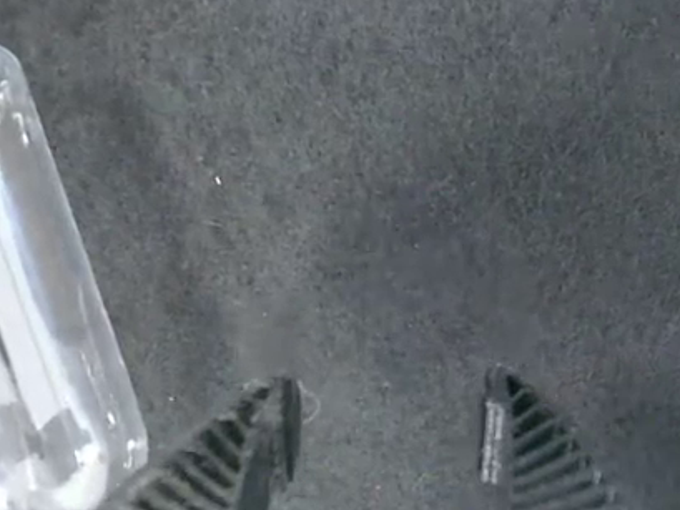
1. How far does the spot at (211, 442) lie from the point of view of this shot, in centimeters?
The depth is 11.1 cm.
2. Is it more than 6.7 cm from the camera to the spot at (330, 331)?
yes
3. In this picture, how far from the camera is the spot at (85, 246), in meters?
Maybe 0.166 m.
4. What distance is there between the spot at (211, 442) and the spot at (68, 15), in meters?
0.103 m or so.
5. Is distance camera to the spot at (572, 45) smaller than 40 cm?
yes
